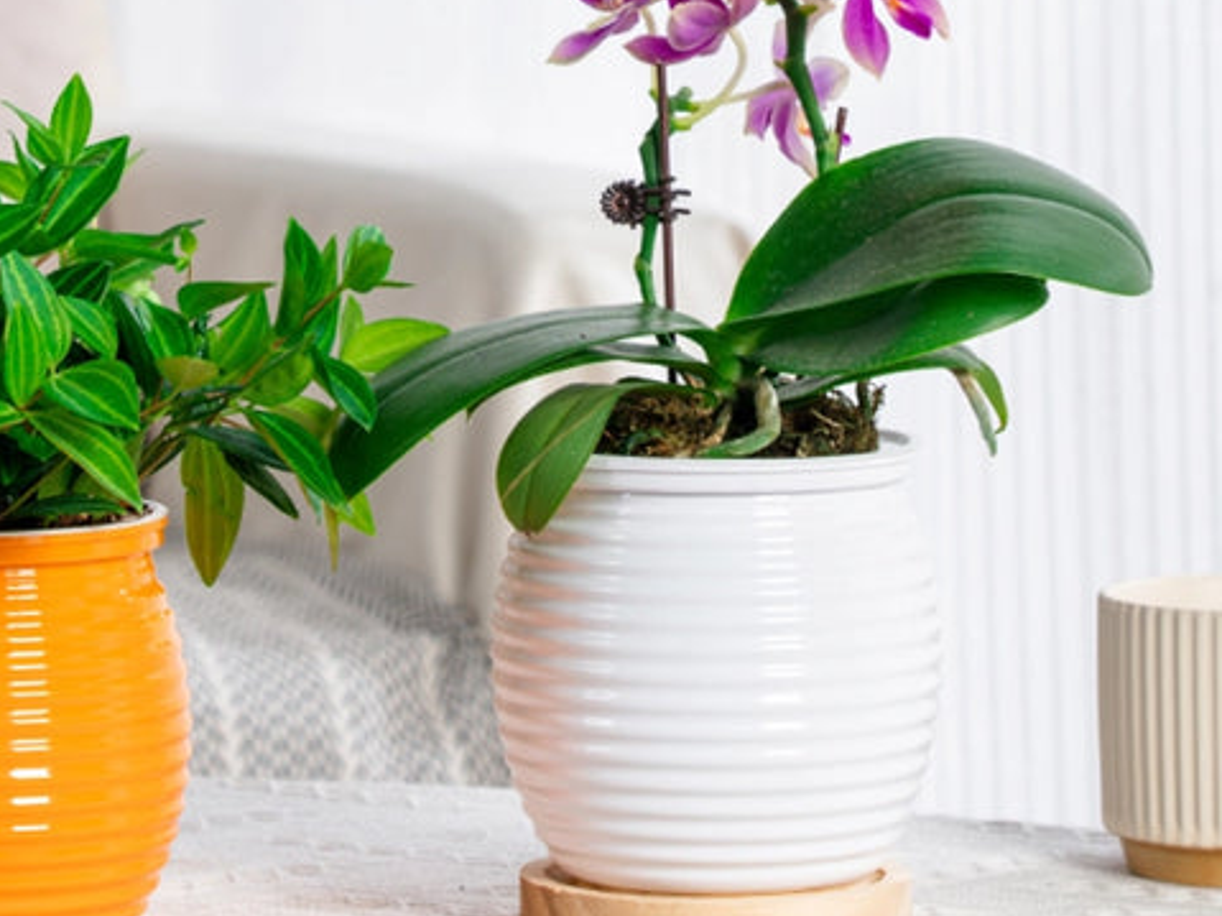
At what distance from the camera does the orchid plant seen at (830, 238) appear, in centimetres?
The camera is 124.4 cm from the orchid plant seen at (830, 238).
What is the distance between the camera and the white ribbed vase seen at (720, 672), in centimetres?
I'd say 121.9 cm.
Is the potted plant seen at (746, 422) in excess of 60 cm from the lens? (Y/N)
Y
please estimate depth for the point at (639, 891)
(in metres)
Somewhere near 1.248 m.
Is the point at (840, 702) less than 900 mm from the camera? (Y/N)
N
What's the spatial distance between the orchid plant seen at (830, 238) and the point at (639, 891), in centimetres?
Estimated: 20.1 cm.
